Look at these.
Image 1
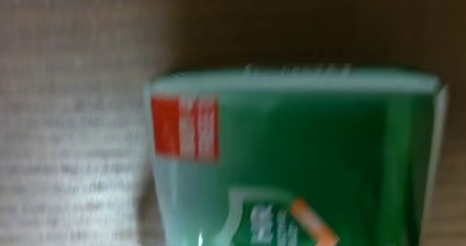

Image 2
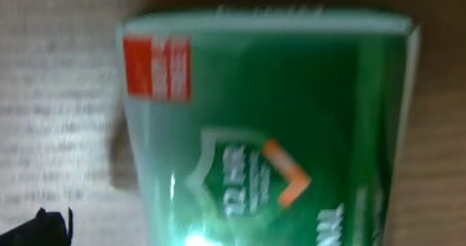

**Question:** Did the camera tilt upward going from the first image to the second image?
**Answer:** no

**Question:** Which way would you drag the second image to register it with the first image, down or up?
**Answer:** down

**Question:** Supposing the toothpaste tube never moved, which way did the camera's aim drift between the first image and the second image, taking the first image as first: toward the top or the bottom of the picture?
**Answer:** the bottom

